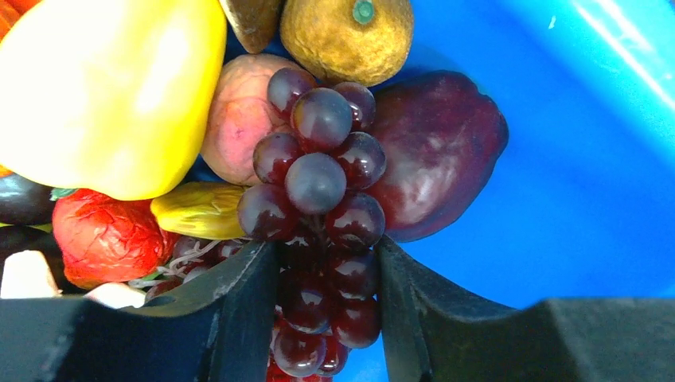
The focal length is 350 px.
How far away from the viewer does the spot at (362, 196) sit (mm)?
Depth: 120 mm.
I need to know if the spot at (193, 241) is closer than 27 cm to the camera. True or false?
true
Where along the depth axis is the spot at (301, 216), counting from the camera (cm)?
12.4 cm, roughly.
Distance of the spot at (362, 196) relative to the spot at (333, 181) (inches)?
It comes to 0.6 in.
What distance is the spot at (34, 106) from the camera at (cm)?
Roughly 10.3 cm from the viewpoint.
